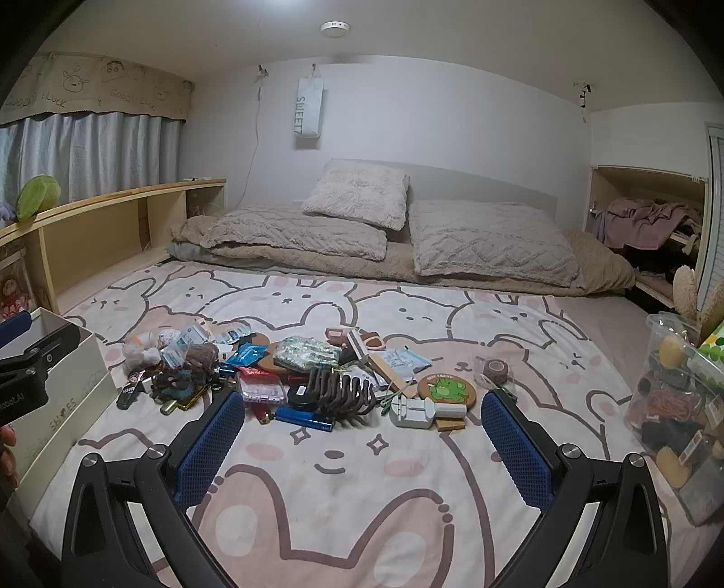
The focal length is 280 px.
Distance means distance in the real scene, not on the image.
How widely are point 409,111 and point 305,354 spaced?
117.5cm

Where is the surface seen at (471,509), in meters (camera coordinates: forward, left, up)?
(0.230, -0.116, -0.215)

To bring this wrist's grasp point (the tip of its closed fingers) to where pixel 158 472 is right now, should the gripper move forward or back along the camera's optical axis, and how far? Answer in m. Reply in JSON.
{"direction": "back", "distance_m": 0.078}

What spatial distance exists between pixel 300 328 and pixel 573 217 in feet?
4.88

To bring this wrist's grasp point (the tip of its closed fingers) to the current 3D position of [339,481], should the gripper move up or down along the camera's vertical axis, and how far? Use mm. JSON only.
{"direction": "down", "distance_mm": 153}

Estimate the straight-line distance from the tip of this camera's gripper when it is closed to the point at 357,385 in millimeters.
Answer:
255

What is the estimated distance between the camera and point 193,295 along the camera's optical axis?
2.201 feet

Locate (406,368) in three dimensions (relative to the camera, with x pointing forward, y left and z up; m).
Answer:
(0.455, -0.069, -0.095)

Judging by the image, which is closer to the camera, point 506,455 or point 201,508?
point 506,455

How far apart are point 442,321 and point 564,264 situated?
2.017 feet

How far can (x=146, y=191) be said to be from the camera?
68.4 centimetres

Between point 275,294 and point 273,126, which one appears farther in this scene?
point 273,126

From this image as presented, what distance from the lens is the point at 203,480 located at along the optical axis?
6.6 cm

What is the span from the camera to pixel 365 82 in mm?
959

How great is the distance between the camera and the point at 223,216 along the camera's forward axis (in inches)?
36.51

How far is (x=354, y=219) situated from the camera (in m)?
1.01

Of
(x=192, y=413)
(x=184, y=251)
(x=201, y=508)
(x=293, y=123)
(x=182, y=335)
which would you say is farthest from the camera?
(x=293, y=123)

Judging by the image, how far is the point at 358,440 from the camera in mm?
329

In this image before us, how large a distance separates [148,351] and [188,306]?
25.8cm

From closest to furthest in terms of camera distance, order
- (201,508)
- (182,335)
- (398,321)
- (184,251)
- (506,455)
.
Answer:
(506,455), (201,508), (182,335), (398,321), (184,251)

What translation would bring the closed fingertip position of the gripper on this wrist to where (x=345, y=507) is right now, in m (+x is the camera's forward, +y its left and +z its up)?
(0.108, 0.021, -0.167)

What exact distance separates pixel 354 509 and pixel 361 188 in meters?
1.00

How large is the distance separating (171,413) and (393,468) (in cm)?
32.3

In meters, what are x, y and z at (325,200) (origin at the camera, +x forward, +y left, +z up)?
(0.975, 0.147, 0.412)

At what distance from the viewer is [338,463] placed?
0.958 ft

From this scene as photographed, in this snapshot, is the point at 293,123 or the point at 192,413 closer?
the point at 192,413

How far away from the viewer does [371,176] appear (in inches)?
39.82
